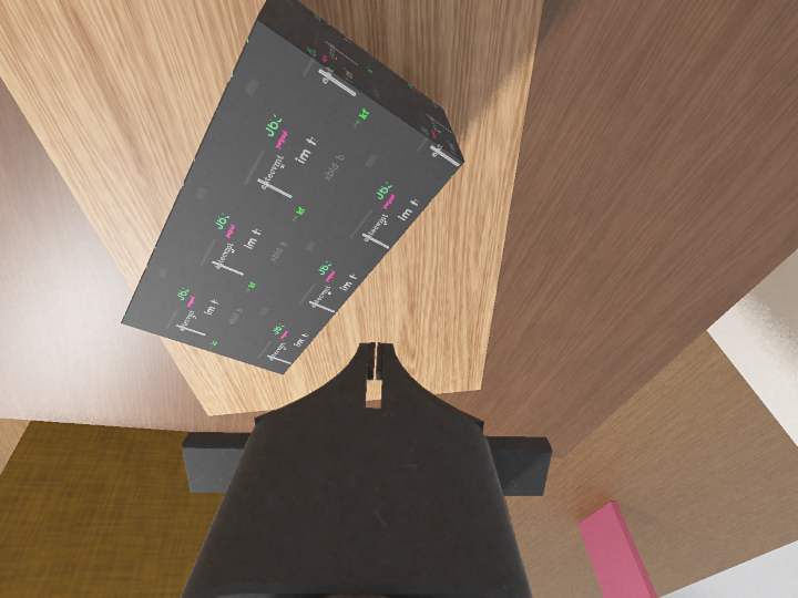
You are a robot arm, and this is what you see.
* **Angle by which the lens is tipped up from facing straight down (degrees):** 44
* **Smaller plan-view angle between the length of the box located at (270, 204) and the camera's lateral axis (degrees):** 54
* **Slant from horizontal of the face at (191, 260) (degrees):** 0
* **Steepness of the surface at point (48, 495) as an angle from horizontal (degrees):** 90
